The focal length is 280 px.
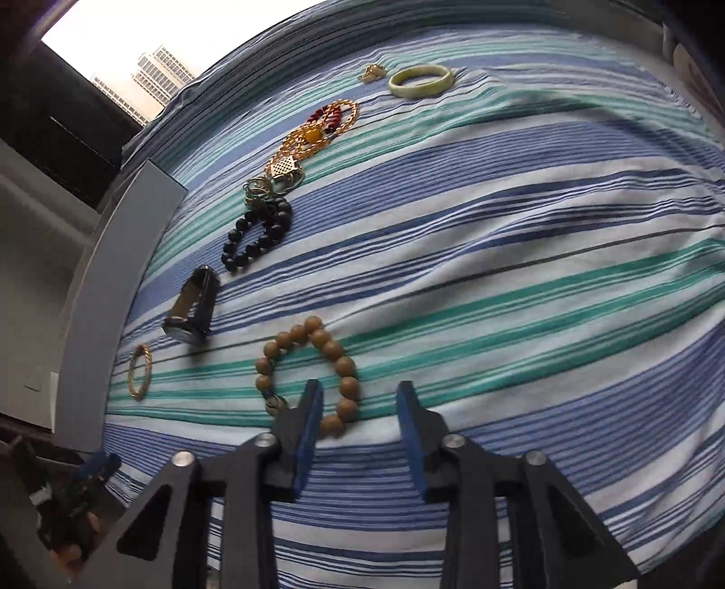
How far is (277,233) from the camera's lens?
0.657 feet

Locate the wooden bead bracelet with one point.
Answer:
[313,367]

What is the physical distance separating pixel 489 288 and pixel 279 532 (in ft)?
0.601

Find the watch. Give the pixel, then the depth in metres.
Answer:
(193, 308), 0.199 metres

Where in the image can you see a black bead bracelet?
[258, 236]

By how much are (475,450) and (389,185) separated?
17.0cm

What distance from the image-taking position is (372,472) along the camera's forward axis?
0.121 meters

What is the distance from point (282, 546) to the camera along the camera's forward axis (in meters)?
0.119

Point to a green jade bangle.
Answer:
(420,80)

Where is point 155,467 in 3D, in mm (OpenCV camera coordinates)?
(-192, 147, 181)

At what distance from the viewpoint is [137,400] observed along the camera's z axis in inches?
8.73

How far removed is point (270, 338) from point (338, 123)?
8.62 inches

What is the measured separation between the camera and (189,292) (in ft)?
0.665

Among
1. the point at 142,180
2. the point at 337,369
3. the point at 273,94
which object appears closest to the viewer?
the point at 337,369

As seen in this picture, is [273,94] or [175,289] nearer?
[175,289]

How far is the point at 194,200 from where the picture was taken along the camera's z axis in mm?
312

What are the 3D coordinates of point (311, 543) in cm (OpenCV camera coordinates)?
(-2.6, 13.0, 11.5)

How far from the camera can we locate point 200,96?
0.400 metres

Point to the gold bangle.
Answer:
(138, 370)

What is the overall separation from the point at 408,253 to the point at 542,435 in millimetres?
119

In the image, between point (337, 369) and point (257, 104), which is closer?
point (337, 369)

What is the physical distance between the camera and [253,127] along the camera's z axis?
33.5 cm
